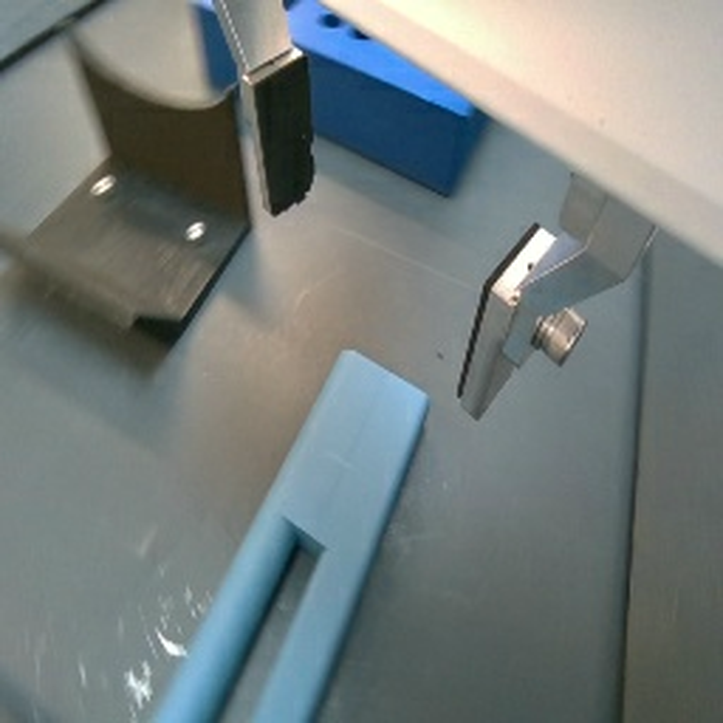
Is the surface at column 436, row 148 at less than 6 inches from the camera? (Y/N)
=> N
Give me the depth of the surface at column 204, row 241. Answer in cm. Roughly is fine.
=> 28 centimeters
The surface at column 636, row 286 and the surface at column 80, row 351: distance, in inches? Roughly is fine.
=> 14 inches
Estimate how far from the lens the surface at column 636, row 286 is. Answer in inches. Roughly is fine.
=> 11 inches
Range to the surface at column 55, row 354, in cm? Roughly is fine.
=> 25 centimeters
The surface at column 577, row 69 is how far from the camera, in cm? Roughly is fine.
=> 6 centimeters
